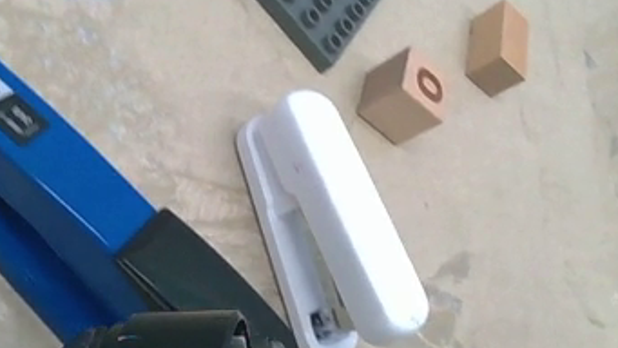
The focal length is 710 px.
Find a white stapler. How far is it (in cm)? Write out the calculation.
Position in the image: (343, 269)
Edge pixels: (271, 112), (372, 343)
Size in pixels = √((372 − 271)² + (343 − 112)²) = 252 px
Real size ≈ 9.7 cm
Distance = focal length × real size ÷ size in pixels = 710 × 9.7 ÷ 252 = 27.3 cm
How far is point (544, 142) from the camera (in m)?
0.458
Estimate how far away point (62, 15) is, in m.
0.268
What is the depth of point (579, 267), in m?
0.439
